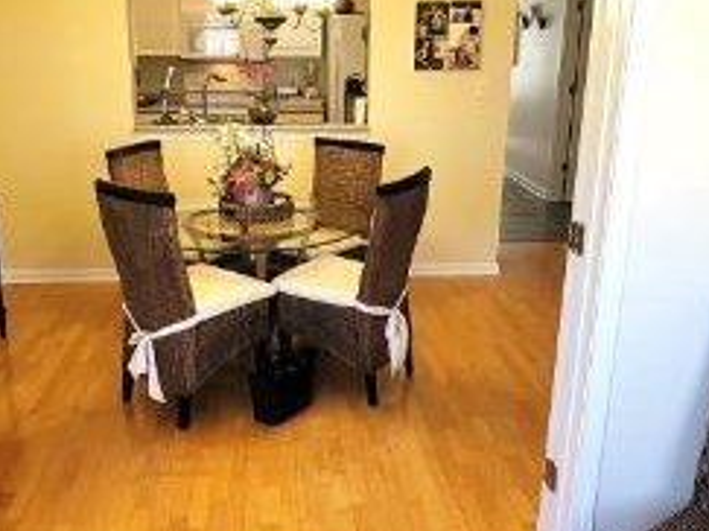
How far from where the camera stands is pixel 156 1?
259 inches

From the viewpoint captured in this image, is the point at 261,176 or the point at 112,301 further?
the point at 112,301

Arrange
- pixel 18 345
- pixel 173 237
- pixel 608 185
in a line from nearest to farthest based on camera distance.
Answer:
pixel 608 185, pixel 173 237, pixel 18 345

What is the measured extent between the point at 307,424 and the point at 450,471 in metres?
0.65

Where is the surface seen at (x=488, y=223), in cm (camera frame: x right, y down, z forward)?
(89, -29, 513)

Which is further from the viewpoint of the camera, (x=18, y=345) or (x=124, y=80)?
(x=124, y=80)

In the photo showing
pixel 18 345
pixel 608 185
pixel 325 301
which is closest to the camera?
pixel 608 185

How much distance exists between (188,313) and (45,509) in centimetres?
84

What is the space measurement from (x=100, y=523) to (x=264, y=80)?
4674 mm

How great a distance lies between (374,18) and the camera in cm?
468

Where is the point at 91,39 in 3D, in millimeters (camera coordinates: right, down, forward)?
(-1587, -1361, 4474)

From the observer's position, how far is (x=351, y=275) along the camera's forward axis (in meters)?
3.35

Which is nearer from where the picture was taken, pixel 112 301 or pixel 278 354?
pixel 278 354

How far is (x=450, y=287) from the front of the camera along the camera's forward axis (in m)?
4.92

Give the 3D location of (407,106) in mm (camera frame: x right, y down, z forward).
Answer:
(325, -1020, 4860)

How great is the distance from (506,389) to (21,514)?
2.09 meters

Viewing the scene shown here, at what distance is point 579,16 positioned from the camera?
6737 mm

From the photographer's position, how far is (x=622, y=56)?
1.78 metres

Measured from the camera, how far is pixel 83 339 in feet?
13.0

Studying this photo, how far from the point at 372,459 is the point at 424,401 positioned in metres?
0.54

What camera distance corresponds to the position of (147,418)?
3.16 metres

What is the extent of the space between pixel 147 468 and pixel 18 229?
2.54 metres

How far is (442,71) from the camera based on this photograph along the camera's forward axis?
4.84 meters
